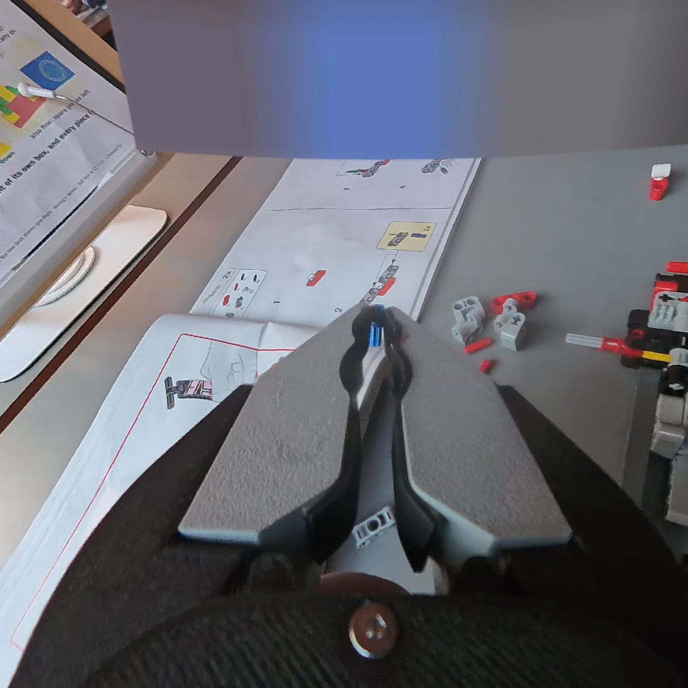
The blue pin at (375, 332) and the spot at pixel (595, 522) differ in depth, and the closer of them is the spot at pixel (595, 522).
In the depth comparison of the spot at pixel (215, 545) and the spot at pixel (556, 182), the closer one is the spot at pixel (215, 545).
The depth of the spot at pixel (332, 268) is 0.30m.
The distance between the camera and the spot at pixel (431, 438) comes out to 0.08m.
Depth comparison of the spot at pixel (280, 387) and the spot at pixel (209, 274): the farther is the spot at pixel (209, 274).
